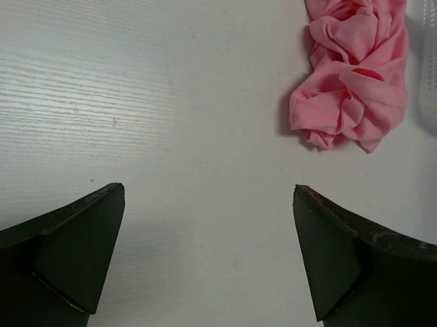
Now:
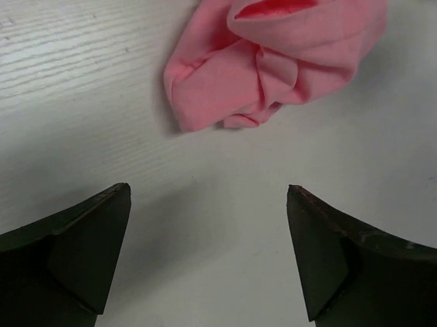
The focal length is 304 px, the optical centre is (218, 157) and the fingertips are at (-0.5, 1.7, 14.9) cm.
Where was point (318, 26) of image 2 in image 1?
[381, 91]
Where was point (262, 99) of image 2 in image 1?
[339, 126]
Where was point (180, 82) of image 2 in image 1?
[301, 100]
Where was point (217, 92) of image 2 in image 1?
[318, 112]
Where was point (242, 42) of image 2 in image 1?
[338, 91]
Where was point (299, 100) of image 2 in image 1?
[356, 137]
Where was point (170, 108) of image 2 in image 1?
[288, 115]
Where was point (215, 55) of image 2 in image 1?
[321, 94]
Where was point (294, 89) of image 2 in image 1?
[354, 129]
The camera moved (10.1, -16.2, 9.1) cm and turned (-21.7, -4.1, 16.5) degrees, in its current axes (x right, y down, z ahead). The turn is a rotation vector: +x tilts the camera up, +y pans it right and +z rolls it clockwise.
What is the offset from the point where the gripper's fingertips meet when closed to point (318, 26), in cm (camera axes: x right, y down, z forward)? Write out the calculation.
In image 1: (381, 91)
Lens distortion: small
Corrected for the turn = (381, 91) rotated by (21.7, 4.1, -16.5) degrees = (398, -118)
Shift in y = -118 - 26 = -144 px
Pixels from centre = -118 - 157 = -275 px
Depth = (focal length * move down - pixels from centre * move ahead) / shift = (304 * (-16.2) - (-275) * 9.1) / (-144) = (-4924.8 - (-2502.5)) / (-144) = -2422.3 / (-144) = 16.8 cm
Right of the camera = (x - centre x) * depth / focal length = (318 - 218) * 16.8 / 304 = 5.5 cm
Down from the camera = (y - centre y) * depth / focal length = (26 - 157) * 16.8 / 304 = -7.2 cm
From the fingertips = (right, down, depth) - fingertips = (5.5, -7.2, 16.8) - (-0.5, 1.7, 14.9) = (6.0, -8.9, 1.9) cm
Between the fingers? no
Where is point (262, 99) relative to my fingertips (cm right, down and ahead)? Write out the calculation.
In image 1: (339, 126)
Lens distortion: small
Corrected for the turn = (339, 126) rotated by (21.7, 4.1, -16.5) degrees = (350, -49)
Shift in y = -49 - 99 = -148 px
Pixels from centre = -49 - 157 = -206 px
Depth = (focal length * move down - pixels from centre * move ahead) / shift = (304 * (-16.2) - (-206) * 9.1) / (-148) = (-4924.8 - (-1874.6)) / (-148) = -3050.2 / (-148) = 20.6 cm
Right of the camera = (x - centre x) * depth / focal length = (262 - 218) * 20.6 / 304 = 3.0 cm
Down from the camera = (y - centre y) * depth / focal length = (99 - 157) * 20.6 / 304 = -3.9 cm
From the fingertips = (right, down, depth) - fingertips = (3.0, -3.9, 20.6) - (-0.5, 1.7, 14.9) = (3.5, -5.6, 5.7) cm
Between the fingers? no
